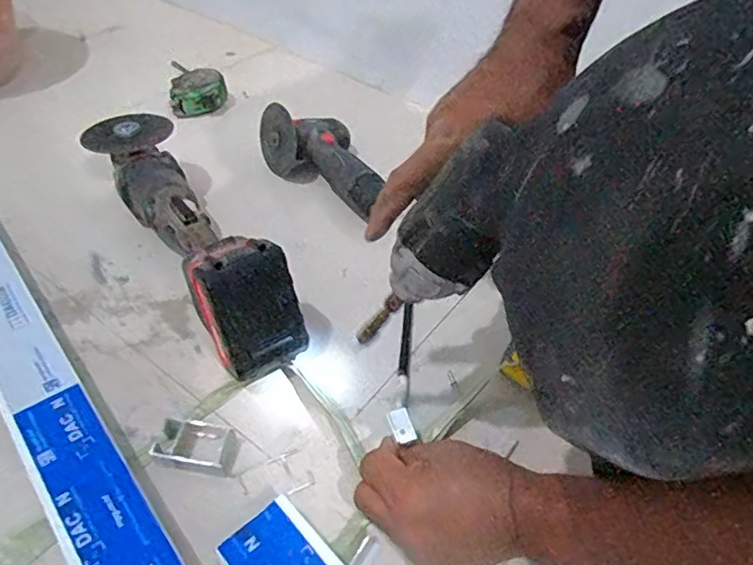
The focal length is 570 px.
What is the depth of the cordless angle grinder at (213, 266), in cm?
58.4
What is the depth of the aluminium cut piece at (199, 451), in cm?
46.7
